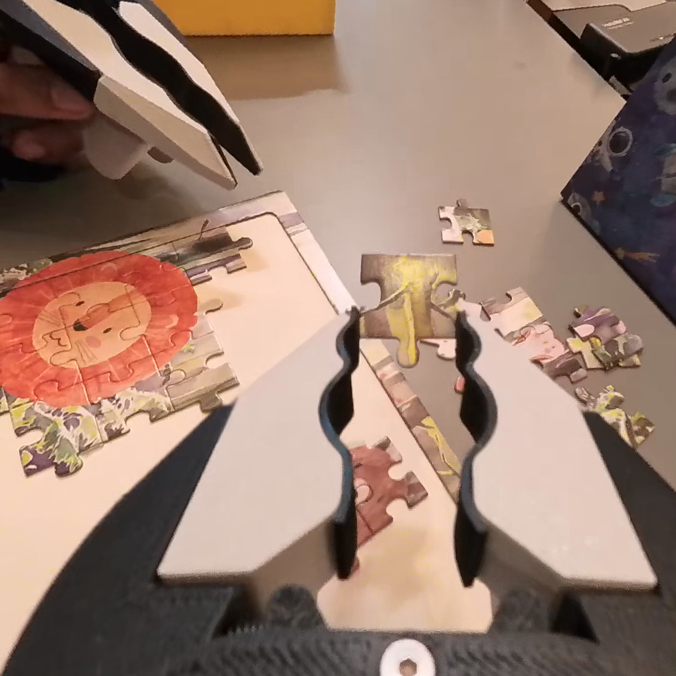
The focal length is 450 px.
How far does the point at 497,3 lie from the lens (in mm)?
454

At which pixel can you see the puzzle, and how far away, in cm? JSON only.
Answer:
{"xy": [61, 505], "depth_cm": 20.9}

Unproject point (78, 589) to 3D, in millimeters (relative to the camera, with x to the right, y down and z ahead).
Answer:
(-34, 34, 67)

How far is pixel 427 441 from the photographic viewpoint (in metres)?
0.22

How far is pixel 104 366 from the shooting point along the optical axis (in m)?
0.24

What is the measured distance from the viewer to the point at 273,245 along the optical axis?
0.28 meters

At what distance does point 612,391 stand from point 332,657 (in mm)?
236

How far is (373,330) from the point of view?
0.15 m

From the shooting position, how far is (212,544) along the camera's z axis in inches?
2.74

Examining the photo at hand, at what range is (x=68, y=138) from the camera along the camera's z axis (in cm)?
27.9

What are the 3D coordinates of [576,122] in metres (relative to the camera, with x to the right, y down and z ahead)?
(0.200, -0.178, 0.356)

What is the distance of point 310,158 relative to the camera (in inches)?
12.85
